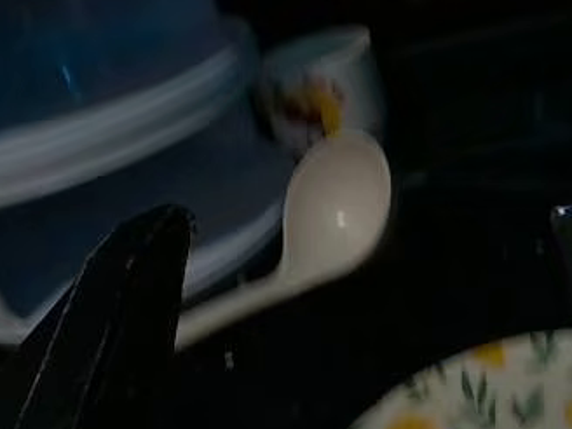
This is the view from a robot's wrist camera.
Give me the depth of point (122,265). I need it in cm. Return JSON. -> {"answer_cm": 8.7}
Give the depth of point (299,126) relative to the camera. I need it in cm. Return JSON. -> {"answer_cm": 48.3}
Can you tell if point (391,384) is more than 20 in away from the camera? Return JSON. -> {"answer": false}
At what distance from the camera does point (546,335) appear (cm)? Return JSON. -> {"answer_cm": 28.8}
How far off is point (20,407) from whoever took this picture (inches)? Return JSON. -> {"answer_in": 2.8}
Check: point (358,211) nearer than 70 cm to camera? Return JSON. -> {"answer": true}
